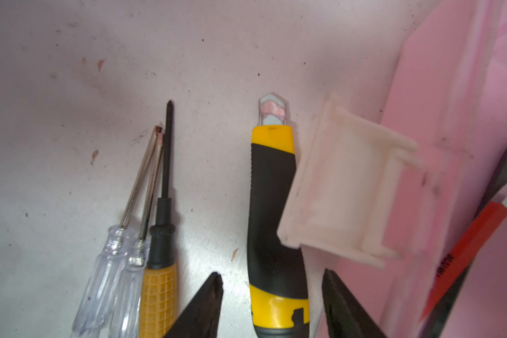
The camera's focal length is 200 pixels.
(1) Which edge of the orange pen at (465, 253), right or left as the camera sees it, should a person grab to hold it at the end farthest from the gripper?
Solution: right
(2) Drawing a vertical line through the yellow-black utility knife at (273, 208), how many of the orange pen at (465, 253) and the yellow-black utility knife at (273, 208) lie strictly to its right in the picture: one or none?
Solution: one
